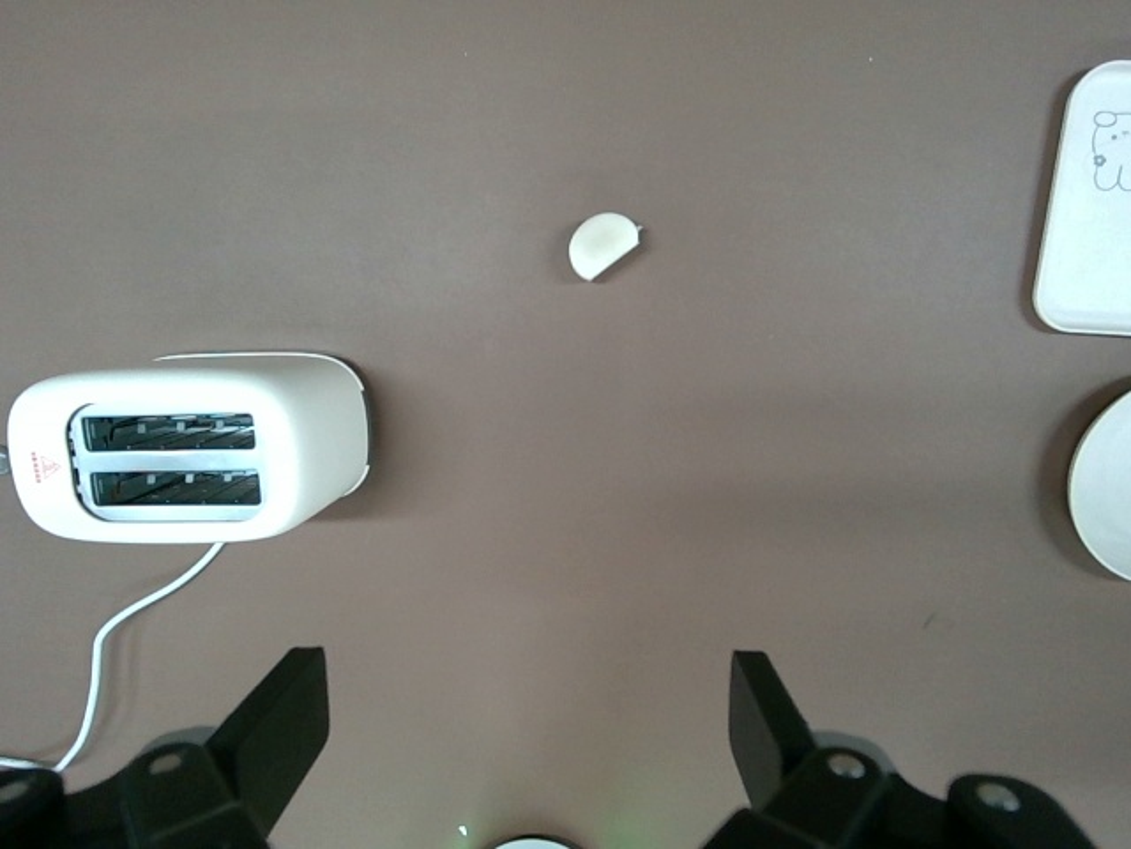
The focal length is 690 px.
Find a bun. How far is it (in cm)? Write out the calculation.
Location: (599, 244)
Endpoints: (571, 265), (629, 219)
Size in pixels = √((629 − 571)² + (265 − 219)²) = 74 px
Actual size ≈ 6.3 cm
Distance from the camera = focal length × actual size / size in pixels = 690 × 6.3 / 74 = 58.7 cm
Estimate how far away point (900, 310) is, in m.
0.607
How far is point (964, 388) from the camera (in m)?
0.617
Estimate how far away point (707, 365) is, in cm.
62.2
